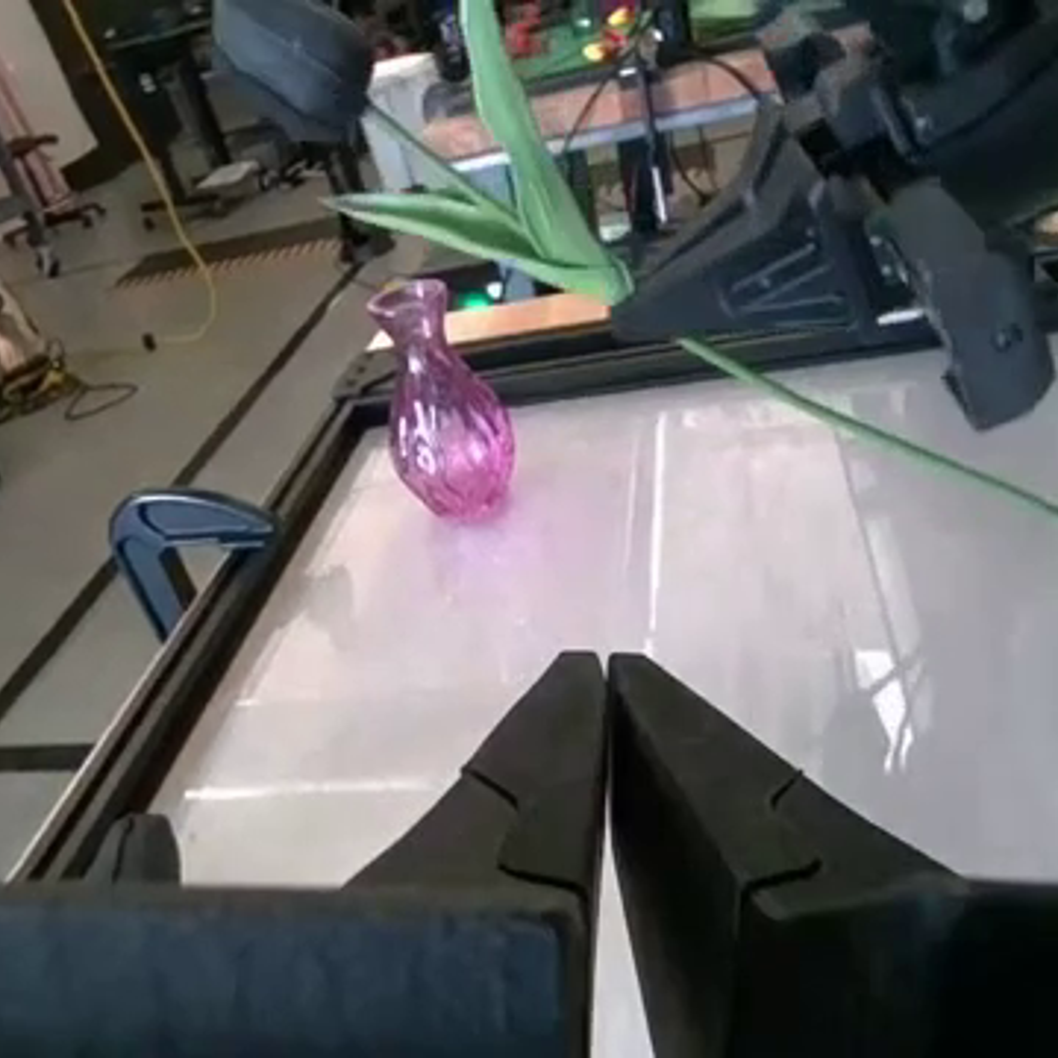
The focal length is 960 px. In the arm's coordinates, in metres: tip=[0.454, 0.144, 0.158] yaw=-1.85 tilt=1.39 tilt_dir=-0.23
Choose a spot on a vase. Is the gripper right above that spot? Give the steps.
Vase: pixel (448, 427)
Spot straight below the gripper: below the picture
Gap right in the picture ≈ -0.075 m
Gap up in the picture ≈ 0.329 m
Picture right, in the arm's axes = (cos(yaw), sin(yaw)) = (cos(-1.85), sin(-1.85)) = (-0.276, -0.961)
Picture up, in the arm's axes = (-sin(yaw), cos(yaw)) = (0.961, -0.276)
Move = gap right × picture right + gap up × picture up = -0.075 × (-0.276, -0.961) + 0.329 × (0.961, -0.276) = (0.337, -0.019) m
New position = tip + move = (0.454, 0.144) + (0.337, -0.019) = (0.791, 0.125) m
Length of the move = √(0.337² + (-0.019)²) = 0.338 m
Lined up (within 0.02 m)? 0.338 ≥ 0.02, so no
